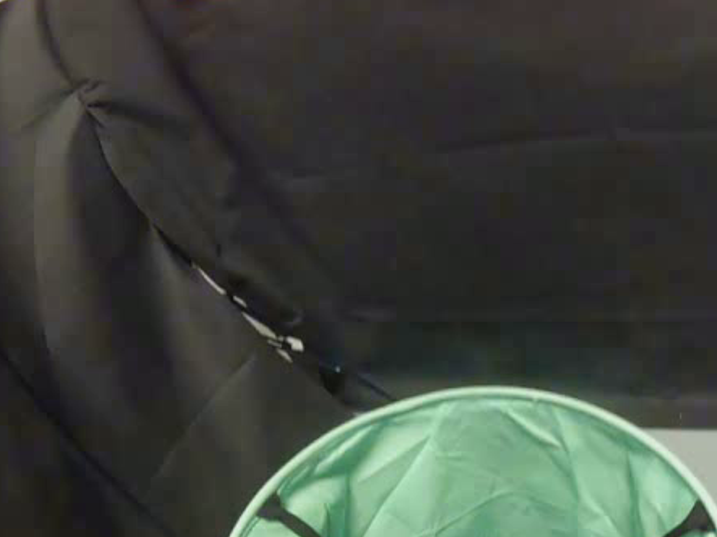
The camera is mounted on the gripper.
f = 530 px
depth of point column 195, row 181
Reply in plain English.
Point column 195, row 181 appears at a camera distance of 95.3 centimetres.
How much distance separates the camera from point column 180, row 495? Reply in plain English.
Point column 180, row 495 appears at a camera distance of 95.1 centimetres.
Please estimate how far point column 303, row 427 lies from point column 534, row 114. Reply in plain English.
The actual distance between point column 303, row 427 and point column 534, row 114 is close to 83.4 centimetres.
